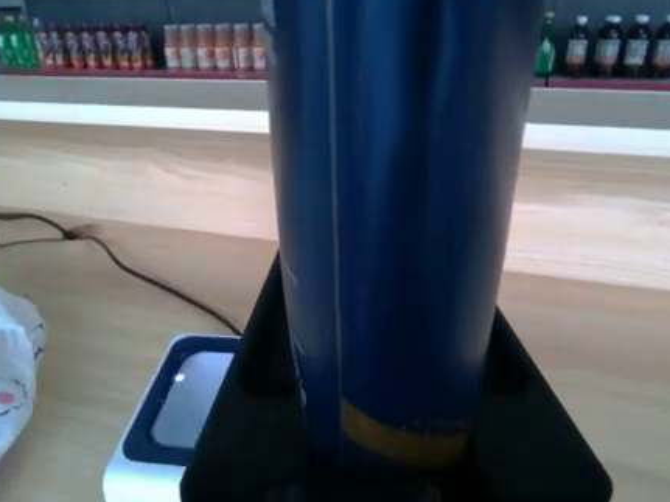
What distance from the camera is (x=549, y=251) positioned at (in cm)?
51.1

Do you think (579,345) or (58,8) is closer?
(579,345)

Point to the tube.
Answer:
(397, 215)

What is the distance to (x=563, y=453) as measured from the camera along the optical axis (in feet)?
0.226

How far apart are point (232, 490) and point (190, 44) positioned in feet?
6.822

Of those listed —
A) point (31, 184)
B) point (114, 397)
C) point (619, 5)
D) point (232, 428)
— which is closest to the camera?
point (232, 428)

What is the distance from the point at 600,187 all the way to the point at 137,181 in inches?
19.60

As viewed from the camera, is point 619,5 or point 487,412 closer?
point 487,412

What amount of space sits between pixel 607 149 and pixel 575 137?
0.077 feet

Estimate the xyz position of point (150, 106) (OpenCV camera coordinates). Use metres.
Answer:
(-0.169, -0.132, 0.466)

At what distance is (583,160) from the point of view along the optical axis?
455mm

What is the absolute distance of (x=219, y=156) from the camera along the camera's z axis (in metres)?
0.552

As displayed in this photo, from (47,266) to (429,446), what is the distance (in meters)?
0.586

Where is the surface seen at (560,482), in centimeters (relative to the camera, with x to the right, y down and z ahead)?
(2.9, 3.0, 6.5)

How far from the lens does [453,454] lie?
0.070m

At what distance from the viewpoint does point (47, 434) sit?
35.3 cm

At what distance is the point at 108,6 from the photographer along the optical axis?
2073 mm

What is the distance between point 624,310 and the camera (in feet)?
1.515
